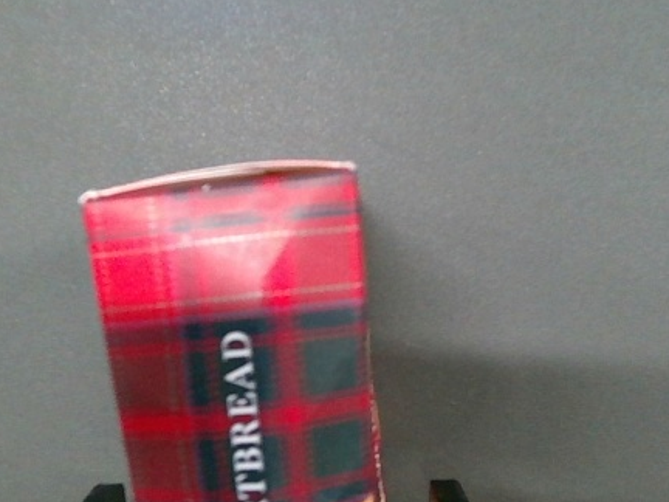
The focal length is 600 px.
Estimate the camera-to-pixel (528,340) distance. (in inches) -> 7.4
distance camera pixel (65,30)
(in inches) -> 7.2
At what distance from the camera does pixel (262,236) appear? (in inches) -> 3.4
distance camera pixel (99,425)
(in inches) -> 7.4
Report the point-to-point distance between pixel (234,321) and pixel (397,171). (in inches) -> 4.3
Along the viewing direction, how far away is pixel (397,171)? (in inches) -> 7.3
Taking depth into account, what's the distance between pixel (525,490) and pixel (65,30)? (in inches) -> 8.0
